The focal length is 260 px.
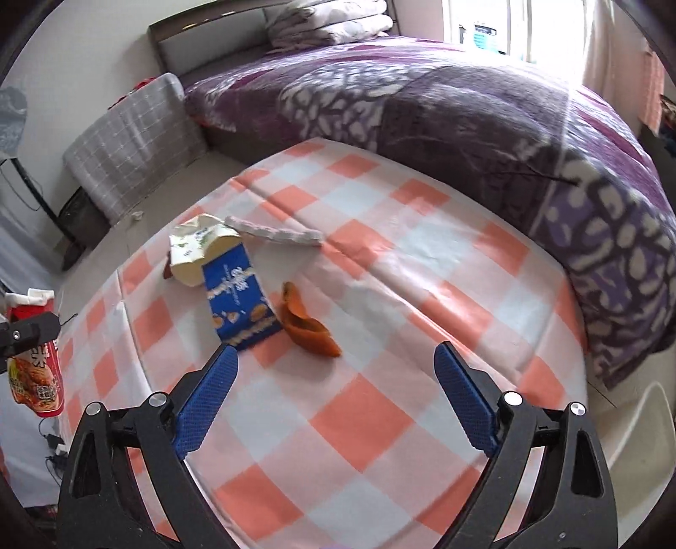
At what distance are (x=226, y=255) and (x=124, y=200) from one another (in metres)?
1.190

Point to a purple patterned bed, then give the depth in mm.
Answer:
(464,123), 262 mm

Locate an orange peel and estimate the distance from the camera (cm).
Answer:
(311,327), 20.0 cm

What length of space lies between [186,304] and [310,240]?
15.5cm

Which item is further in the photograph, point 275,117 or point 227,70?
point 227,70

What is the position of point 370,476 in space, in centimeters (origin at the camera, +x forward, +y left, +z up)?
(14.3, -2.3, -14.2)

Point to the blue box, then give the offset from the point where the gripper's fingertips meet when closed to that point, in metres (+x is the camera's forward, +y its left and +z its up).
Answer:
[239,297], offset (0.092, 0.089, 0.017)

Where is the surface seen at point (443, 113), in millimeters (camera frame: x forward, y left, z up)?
(275, -140, 215)

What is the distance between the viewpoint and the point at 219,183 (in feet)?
2.935

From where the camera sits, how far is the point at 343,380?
0.618ft

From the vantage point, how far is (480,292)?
8.11 inches

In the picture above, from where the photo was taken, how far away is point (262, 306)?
213 mm

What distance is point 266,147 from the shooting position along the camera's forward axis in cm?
64.7

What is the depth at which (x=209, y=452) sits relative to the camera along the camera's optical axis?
162 millimetres

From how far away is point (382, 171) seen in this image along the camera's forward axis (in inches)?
12.85

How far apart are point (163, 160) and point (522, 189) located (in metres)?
1.374

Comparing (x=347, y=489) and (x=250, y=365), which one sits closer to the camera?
(x=347, y=489)

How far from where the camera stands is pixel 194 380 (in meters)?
0.080

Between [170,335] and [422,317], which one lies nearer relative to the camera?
[422,317]

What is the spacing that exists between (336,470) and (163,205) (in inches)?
45.17

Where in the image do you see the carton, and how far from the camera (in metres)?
[199, 249], 0.257 metres
